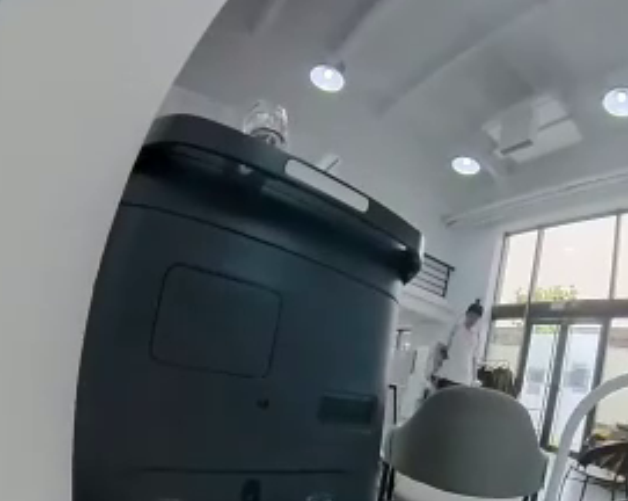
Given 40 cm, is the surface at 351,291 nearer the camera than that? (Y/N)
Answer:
N.
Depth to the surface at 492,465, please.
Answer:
Around 62 cm.
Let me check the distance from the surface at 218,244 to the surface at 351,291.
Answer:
Around 21 cm.
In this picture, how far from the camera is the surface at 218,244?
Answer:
Around 49 cm.
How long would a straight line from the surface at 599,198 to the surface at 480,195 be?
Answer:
Around 230 cm.
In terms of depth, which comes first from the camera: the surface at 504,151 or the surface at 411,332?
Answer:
The surface at 504,151.
